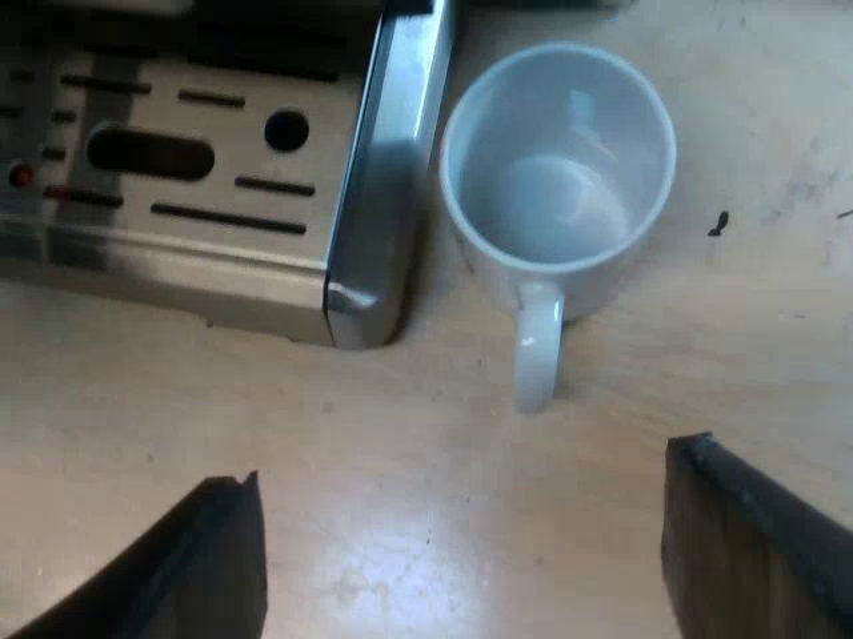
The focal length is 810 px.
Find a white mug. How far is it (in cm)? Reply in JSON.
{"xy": [557, 167], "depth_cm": 37.4}
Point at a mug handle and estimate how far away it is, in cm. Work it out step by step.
Position in the image: (540, 313)
Endpoints: (516, 346), (560, 349)
Apparent size = √((560 − 516)² + (349 − 346)²) = 44 px
Actual size ≈ 1.6 cm
Depth = focal length × actual size / apparent size = 810 × 1.6 / 44 = 29.5 cm
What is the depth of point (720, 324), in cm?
36.2
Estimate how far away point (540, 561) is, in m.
0.351
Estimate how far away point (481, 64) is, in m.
0.394
